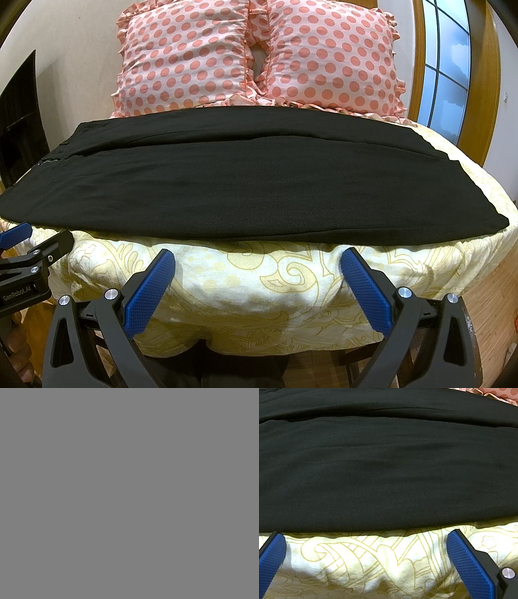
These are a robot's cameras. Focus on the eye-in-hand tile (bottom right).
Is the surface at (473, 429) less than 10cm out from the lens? No
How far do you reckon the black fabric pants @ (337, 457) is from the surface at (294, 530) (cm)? 8.1cm
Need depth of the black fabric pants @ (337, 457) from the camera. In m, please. 0.167m
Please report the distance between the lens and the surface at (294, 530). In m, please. 0.112m
